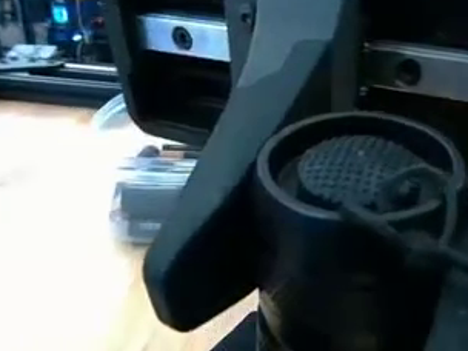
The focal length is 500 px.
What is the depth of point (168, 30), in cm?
12.2
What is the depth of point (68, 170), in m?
0.337
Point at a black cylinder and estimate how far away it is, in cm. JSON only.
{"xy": [345, 310], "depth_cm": 6.1}
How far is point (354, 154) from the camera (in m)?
0.066
